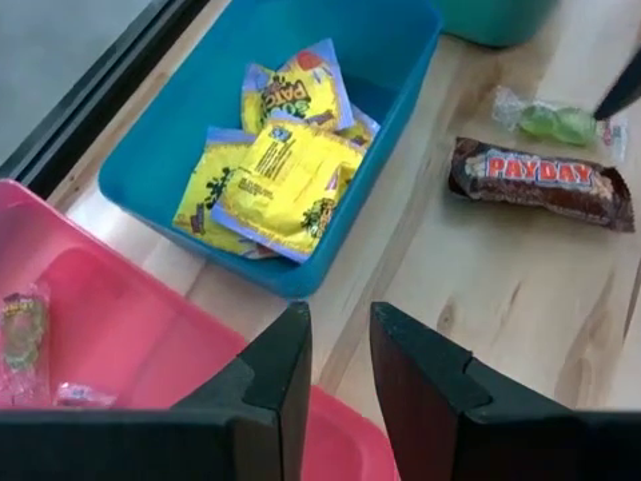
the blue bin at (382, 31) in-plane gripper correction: Right by 1.6 inches and up by 3.5 inches.
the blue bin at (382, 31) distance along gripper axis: 7.9 inches.
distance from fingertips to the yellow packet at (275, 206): 5.9 inches.
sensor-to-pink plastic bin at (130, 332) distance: 10.1 inches.
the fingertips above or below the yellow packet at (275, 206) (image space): Below.
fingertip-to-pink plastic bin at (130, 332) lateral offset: Left by 4.4 inches.
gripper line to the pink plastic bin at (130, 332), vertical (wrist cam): Down by 3.2 inches.
